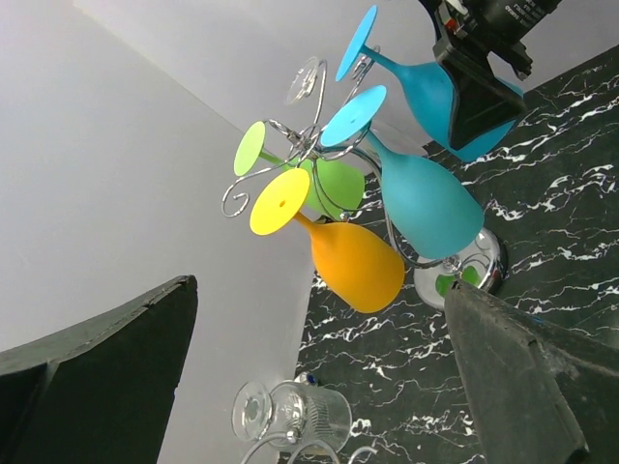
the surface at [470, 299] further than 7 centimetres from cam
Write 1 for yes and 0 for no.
1
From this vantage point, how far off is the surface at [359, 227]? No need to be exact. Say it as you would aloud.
Forty-six centimetres.
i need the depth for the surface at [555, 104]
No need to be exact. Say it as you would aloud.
Sixty-four centimetres.
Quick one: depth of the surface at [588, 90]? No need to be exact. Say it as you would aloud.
Sixty-one centimetres.
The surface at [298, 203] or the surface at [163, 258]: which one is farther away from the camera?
The surface at [163, 258].
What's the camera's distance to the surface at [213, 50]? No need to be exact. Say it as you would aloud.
Seventy-five centimetres.
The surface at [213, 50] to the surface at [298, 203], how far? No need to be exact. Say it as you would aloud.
Fifty centimetres.
